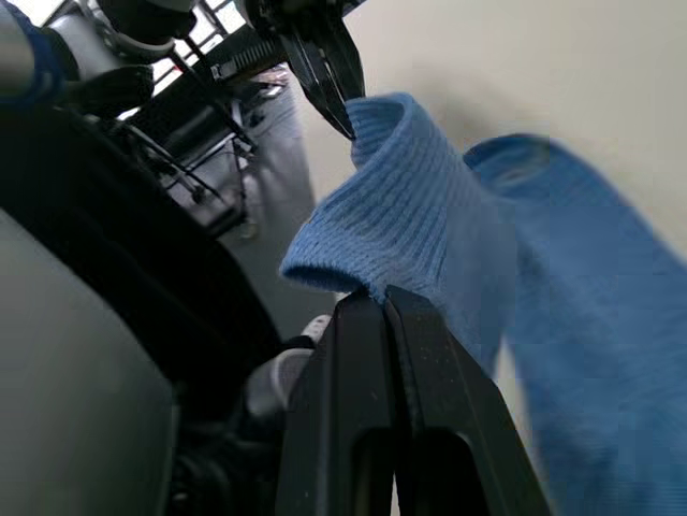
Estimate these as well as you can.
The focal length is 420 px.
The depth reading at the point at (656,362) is 14.4 centimetres.
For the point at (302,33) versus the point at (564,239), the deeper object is the point at (302,33).
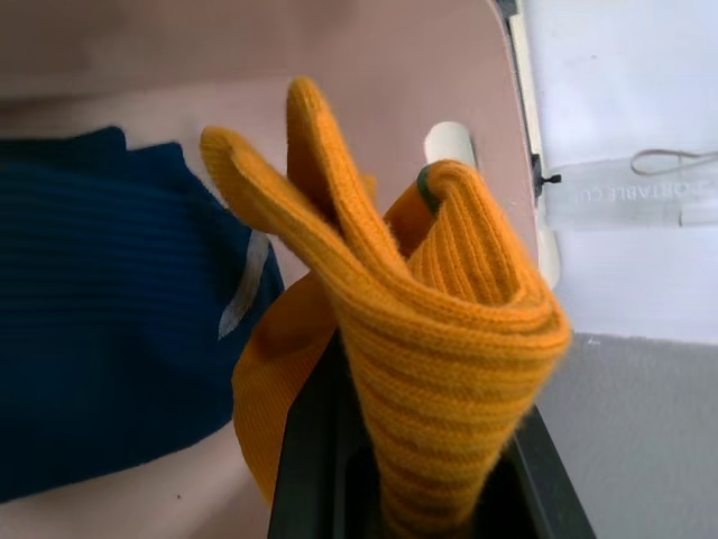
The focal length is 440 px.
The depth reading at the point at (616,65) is 45.1 centimetres.
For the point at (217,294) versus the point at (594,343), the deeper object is the point at (594,343).
